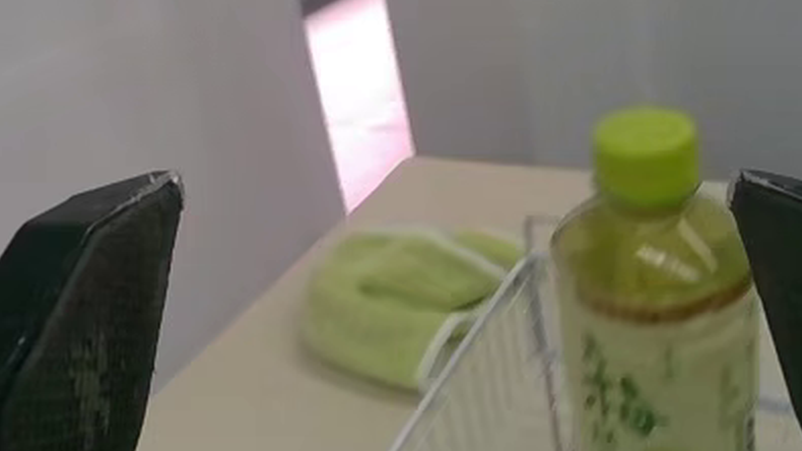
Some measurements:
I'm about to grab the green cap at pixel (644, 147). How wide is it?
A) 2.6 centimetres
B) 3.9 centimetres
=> A)
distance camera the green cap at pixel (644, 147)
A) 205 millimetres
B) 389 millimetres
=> A)
